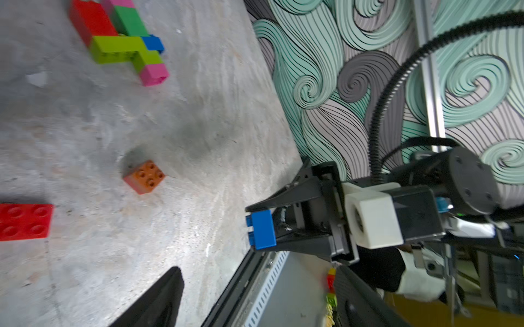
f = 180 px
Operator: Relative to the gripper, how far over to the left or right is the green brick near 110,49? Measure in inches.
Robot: left: 7.9 inches
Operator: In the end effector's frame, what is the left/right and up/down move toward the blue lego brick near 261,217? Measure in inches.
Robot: right: 0.1 inches / down: 1.5 inches
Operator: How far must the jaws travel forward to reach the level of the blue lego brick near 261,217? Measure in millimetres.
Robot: 81 millimetres
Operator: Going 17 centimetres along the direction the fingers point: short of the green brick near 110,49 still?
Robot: yes
